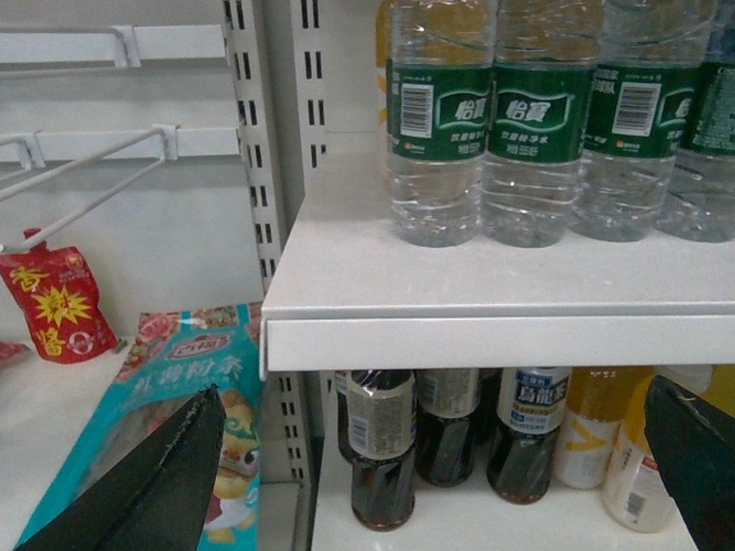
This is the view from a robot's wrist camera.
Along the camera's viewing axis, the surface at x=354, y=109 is 58.3 centimeters out.
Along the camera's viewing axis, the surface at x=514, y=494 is 50.6 centimeters out.
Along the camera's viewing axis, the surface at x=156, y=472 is 7.4 centimeters out.
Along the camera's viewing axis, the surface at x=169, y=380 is 55.3 centimeters out.
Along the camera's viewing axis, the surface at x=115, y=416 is 53.6 centimeters out.
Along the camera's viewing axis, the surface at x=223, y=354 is 58.0 centimeters out.
